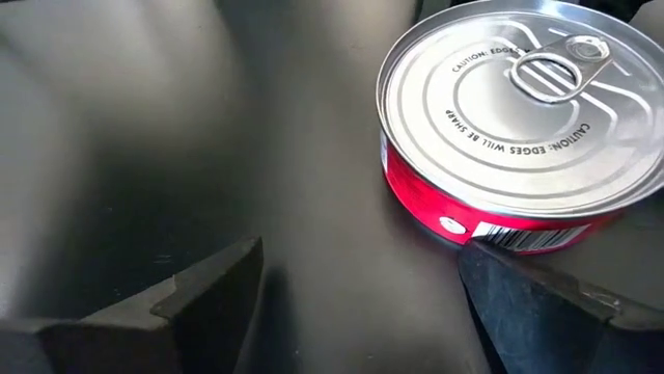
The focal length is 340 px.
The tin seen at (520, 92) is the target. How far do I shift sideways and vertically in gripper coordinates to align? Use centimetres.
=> 4.4 right, then 4.9 up
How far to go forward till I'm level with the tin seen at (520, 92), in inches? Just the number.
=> 0.2
